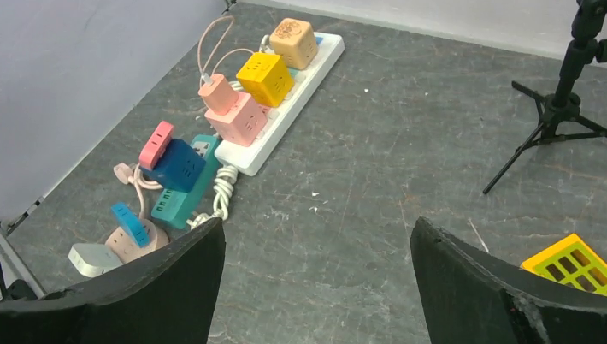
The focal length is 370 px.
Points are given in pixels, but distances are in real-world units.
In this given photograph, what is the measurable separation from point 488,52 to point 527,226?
0.971 ft

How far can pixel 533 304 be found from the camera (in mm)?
62

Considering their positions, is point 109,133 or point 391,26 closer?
point 391,26

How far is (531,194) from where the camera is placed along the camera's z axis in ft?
1.403

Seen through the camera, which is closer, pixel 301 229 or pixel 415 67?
pixel 301 229

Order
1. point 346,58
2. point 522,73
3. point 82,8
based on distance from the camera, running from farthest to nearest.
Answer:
point 82,8 > point 346,58 > point 522,73

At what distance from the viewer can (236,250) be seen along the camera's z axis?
525mm

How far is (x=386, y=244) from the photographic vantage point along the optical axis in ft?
1.492

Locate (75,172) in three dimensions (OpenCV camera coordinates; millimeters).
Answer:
(-450, 1, 750)

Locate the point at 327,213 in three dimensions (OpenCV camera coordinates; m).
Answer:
(0.034, 0.057, 0.507)

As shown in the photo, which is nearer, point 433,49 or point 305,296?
point 305,296

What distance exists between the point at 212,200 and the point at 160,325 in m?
0.512

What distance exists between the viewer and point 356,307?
16.77 inches

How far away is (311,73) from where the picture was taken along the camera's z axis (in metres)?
0.632

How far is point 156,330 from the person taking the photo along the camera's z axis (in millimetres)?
88

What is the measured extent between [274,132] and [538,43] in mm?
421

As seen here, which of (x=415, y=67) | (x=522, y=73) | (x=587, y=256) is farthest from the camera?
(x=415, y=67)

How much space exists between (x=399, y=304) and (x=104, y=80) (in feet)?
2.500

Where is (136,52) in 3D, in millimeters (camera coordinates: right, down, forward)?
(-373, -267, 850)

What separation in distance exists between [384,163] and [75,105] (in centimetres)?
66.6

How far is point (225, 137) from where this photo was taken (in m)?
0.596

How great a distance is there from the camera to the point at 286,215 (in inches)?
20.82

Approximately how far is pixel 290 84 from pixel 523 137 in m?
0.356
